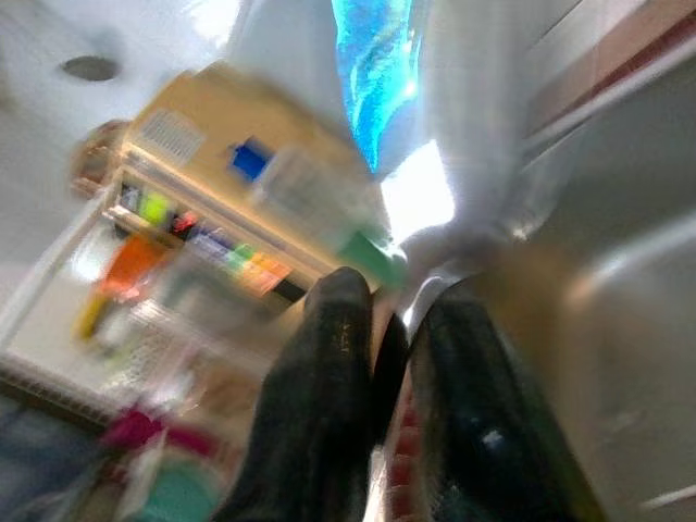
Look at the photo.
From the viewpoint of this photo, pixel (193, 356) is 47.8 cm away.
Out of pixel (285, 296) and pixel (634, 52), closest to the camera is pixel (634, 52).
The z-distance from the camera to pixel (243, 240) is 41.2 cm.
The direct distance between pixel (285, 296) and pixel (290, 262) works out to 6.5 cm.
